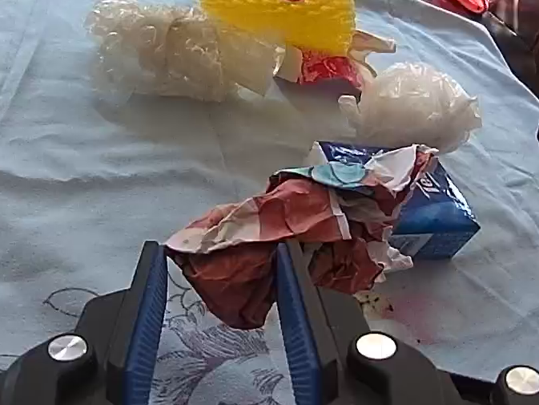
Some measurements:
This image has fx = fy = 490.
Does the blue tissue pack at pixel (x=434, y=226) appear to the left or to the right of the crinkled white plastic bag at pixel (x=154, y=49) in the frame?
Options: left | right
right
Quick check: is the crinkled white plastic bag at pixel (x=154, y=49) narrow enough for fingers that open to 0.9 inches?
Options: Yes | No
No
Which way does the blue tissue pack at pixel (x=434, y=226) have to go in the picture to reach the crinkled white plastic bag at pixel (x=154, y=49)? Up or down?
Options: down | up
up
